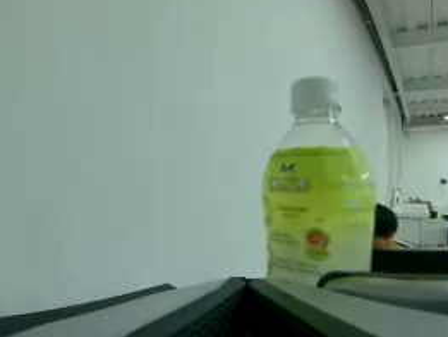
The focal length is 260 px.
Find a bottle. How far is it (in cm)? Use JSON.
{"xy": [318, 184], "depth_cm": 11.7}
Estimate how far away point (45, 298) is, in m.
0.266
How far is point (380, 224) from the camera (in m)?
1.142
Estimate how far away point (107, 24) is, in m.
0.357
